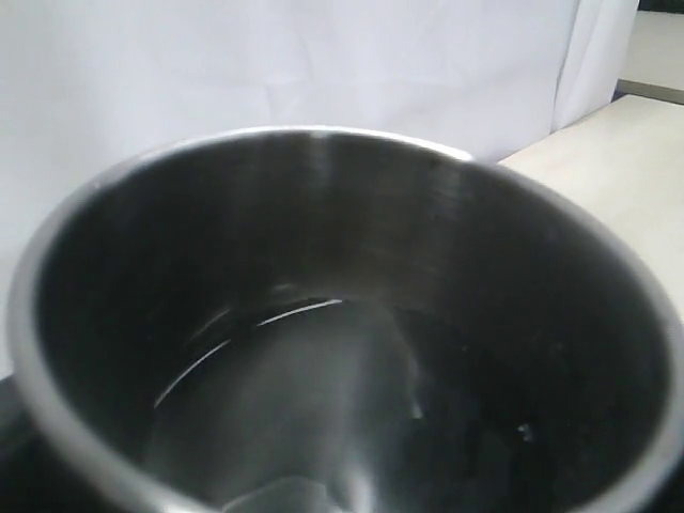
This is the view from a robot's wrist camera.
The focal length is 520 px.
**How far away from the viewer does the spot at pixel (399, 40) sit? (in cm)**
51.1

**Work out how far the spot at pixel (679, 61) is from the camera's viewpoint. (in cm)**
108.4

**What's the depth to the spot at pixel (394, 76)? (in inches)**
20.6

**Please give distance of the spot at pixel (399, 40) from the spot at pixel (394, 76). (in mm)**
34

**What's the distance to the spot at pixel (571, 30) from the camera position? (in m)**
0.727

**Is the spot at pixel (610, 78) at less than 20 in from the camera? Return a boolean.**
False

